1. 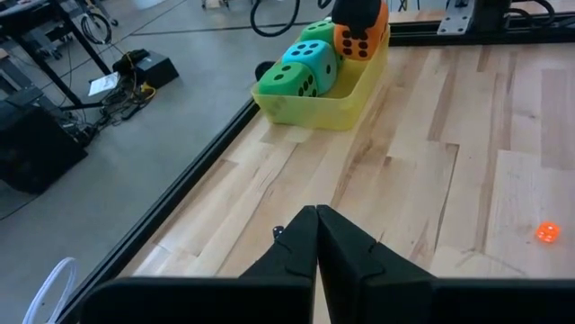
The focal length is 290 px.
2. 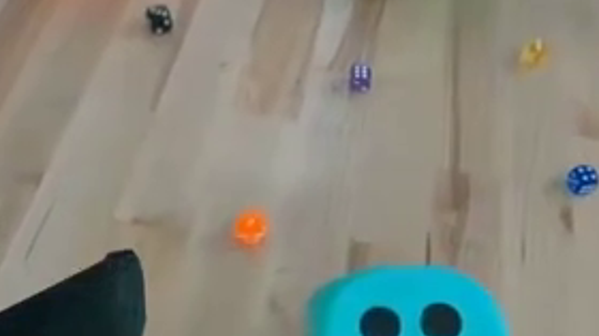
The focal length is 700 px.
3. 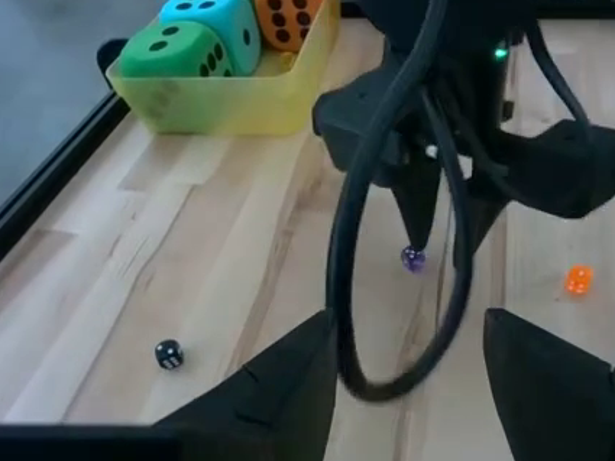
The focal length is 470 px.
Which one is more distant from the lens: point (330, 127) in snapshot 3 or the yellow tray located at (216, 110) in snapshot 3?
the yellow tray located at (216, 110) in snapshot 3
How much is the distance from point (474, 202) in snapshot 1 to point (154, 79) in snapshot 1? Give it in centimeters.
318.3 cm
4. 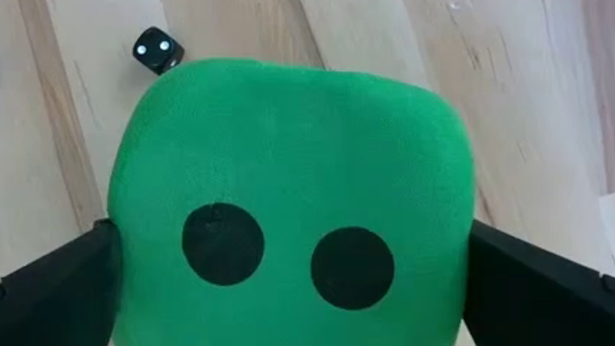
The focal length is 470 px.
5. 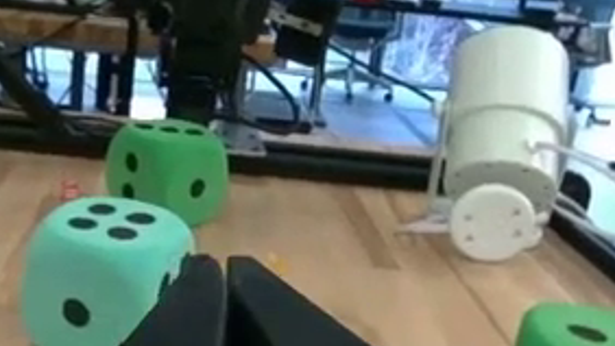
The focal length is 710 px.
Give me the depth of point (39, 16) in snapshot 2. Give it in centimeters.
47.9 cm
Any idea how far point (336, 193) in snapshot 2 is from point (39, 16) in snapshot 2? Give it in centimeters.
23.7 cm
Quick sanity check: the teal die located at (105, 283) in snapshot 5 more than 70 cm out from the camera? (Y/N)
N
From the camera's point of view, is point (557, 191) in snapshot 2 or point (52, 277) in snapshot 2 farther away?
point (557, 191) in snapshot 2
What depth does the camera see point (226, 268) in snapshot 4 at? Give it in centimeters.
8.8 cm
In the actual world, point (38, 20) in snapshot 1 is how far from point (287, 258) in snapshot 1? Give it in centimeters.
335.7 cm
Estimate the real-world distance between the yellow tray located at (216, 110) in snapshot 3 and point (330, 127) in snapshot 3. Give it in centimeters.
27.0 cm
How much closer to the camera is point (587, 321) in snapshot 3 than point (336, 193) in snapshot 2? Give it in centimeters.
12.9 cm
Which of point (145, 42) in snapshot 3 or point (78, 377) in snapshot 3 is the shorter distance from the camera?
point (78, 377) in snapshot 3
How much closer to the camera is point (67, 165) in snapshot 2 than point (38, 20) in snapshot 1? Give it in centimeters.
198.6 cm
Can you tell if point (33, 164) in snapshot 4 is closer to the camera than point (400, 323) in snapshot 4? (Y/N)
N
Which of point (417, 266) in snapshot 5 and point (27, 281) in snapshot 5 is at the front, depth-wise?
point (27, 281) in snapshot 5
